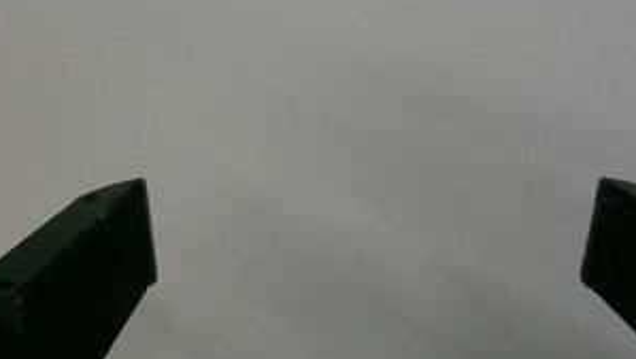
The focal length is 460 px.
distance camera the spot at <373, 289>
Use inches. 4.9
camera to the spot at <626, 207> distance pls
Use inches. 3.1
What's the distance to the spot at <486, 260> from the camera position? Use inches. 5.0
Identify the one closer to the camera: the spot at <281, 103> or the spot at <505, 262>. spot at <505, 262>
